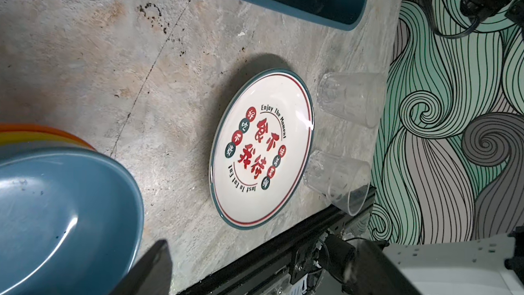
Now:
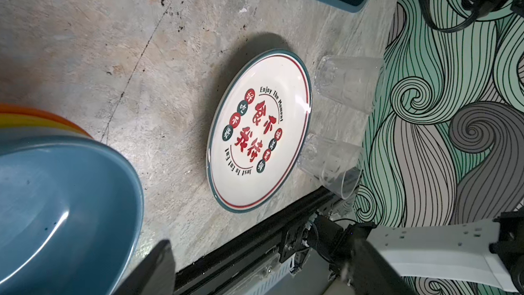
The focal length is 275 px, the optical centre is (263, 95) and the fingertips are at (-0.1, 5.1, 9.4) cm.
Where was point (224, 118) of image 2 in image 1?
[225, 136]
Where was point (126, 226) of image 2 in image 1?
[128, 234]
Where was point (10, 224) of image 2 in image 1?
[26, 232]
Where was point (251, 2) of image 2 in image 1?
[249, 26]
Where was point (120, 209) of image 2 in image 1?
[122, 219]
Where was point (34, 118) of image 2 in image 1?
[48, 134]
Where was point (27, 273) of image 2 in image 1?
[40, 277]
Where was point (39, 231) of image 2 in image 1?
[51, 239]
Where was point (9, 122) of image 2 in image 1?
[27, 137]
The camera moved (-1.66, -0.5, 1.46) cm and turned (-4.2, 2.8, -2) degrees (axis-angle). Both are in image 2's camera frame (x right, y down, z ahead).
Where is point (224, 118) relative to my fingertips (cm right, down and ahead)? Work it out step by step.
Same point in image 1: (225, 136)
Lens distortion: small, but non-square pixels can throw off triangulation
Depth by eye ≈ 29.6 cm
Right of the camera = (x - centre x) × depth / focal length = (224 - 263) × 29.6 / 275 = -4.2 cm
Down from the camera = (y - centre y) × depth / focal length = (118 - 95) × 29.6 / 275 = 2.5 cm
Offset = (right, down, depth) - fingertips = (-4.2, 2.5, 29.6) - (-0.1, 5.1, 9.4) = (-4.1, -2.6, 20.2) cm
Between the fingers? no
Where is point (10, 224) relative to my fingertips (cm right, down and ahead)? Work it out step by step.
Same point in image 1: (26, 232)
Lens distortion: small, but non-square pixels can throw off triangulation
Depth by eye ≈ 13.6 cm
Right of the camera ≈ -12.5 cm
Down from the camera ≈ 6.0 cm
Offset = (right, down, depth) - fingertips = (-12.5, 6.0, 13.6) - (-0.1, 5.1, 9.4) = (-12.4, 0.9, 4.2) cm
Between the fingers? no
